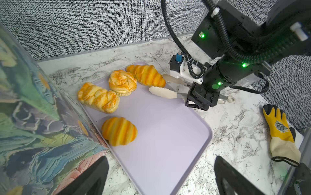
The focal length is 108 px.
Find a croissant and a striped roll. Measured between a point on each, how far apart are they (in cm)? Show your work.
Croissant: pixel (145, 76), depth: about 37.1 cm
Striped roll: pixel (119, 131), depth: about 26.3 cm
Difference across the image: about 15.5 cm
Depth difference = 37.1 - 26.3 = 10.8 cm
Straight-line distance = sqrt(difference across the image^2 + depth difference^2) = sqrt(15.5^2 + 10.8^2) = 18.9 cm
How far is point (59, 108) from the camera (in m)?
0.11
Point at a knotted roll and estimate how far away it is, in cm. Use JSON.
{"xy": [122, 82], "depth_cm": 33.9}
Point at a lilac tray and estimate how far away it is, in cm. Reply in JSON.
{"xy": [168, 135], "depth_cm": 32.8}
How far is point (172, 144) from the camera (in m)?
0.32
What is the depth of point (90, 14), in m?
0.38
